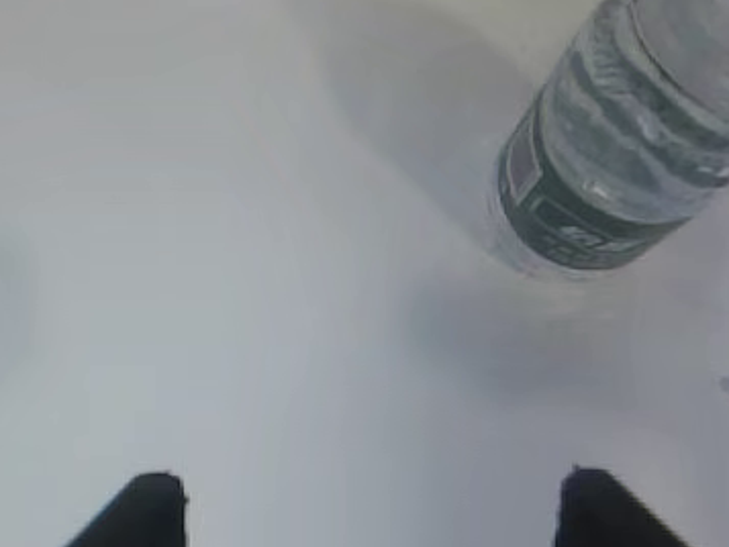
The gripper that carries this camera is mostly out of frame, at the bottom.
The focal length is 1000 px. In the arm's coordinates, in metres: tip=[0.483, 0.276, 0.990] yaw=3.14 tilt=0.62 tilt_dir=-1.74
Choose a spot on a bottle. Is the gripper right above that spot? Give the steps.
Bottle: at (685, 76)
Spot straight below the gripper: (284, 533)
Offset right in the picture ≈ 0.082 m
Offset up in the picture ≈ 0.102 m
Picture right, in the arm's axes = (cos(yaw), sin(yaw)) = (cos(3.14), sin(3.14)) = (-1.000, 0.002)
Picture up, in the arm's axes = (-sin(yaw), cos(yaw)) = (-0.002, -1.000)
Move = offset right × picture right + offset up × picture up = 0.082 × (-1.000, 0.002) + 0.102 × (-0.002, -1.000) = (-0.082, -0.102) m
Target = tip + move = (0.483, 0.276) + (-0.082, -0.102) = (0.401, 0.174) m
Distance to move = √((-0.082)² + (-0.102)²) = 0.131 m
Lined up (within 0.02 m)? 0.131 ≥ 0.02, so no
